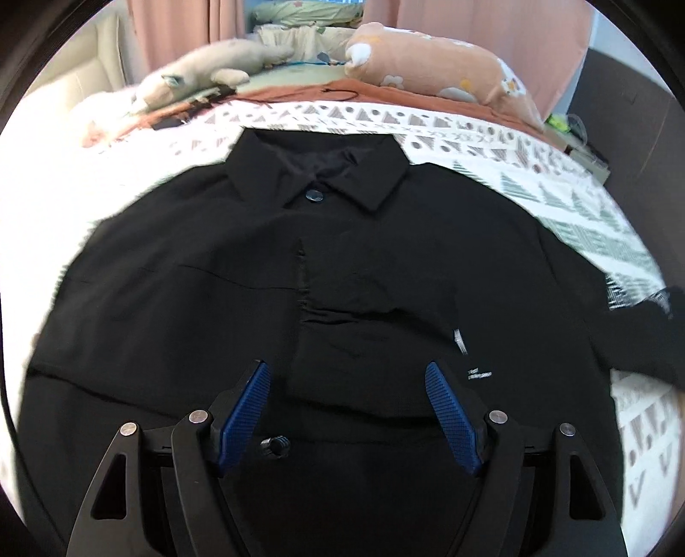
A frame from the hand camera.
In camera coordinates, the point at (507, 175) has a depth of 30.6 cm.
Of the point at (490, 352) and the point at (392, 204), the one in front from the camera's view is the point at (490, 352).
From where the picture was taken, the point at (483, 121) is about 40.0 cm away.
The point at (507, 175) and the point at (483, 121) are 20.9 cm apart.
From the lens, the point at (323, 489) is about 9.8 cm away.
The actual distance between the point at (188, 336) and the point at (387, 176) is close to 21.4 cm.
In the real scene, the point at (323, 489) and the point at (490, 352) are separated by 12.0 cm, point to point.
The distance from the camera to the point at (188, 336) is 13.2 cm.
